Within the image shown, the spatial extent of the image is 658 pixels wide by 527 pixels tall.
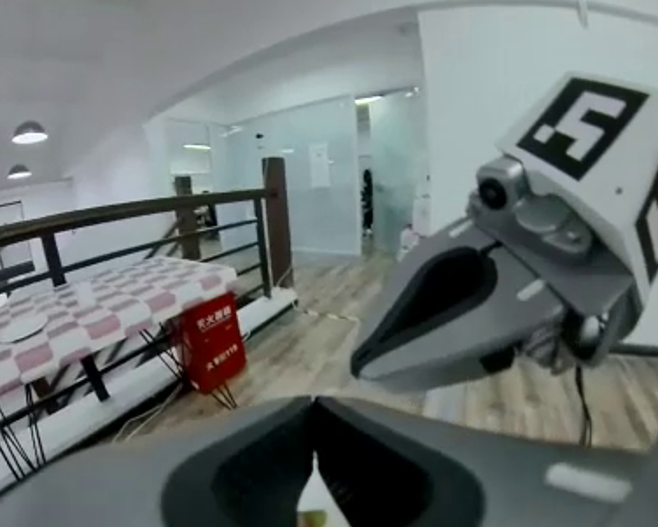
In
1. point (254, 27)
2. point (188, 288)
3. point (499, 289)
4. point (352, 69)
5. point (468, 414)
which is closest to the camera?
point (499, 289)

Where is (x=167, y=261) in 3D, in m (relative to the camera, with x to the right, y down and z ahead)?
(-0.712, -0.008, 1.039)

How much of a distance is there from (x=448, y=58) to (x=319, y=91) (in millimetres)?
2612

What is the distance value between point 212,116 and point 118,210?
3.782 m

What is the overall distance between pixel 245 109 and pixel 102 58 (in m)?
2.446

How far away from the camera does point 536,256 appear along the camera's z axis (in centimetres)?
10.7

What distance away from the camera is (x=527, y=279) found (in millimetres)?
105

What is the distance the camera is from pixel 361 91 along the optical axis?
3.272 metres

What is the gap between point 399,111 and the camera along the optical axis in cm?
332.3

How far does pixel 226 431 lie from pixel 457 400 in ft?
4.637

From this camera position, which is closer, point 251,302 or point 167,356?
point 167,356

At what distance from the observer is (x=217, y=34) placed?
182.2cm

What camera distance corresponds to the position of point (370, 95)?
3.265 metres

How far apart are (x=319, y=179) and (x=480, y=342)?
3912mm

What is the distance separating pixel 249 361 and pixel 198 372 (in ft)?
1.240

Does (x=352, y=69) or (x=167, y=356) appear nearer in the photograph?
(x=167, y=356)

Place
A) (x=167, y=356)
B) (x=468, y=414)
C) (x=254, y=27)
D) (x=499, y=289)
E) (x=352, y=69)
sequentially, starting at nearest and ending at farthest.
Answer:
1. (x=499, y=289)
2. (x=468, y=414)
3. (x=167, y=356)
4. (x=254, y=27)
5. (x=352, y=69)

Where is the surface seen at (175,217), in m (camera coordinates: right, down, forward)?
(-1.836, -0.556, 2.848)

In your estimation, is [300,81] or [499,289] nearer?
[499,289]

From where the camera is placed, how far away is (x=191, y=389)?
1.252 metres

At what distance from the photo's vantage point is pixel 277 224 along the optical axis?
2244 mm

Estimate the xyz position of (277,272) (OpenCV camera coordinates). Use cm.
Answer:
(-46.7, 8.0, 235.3)

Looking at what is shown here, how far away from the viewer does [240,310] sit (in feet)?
6.433
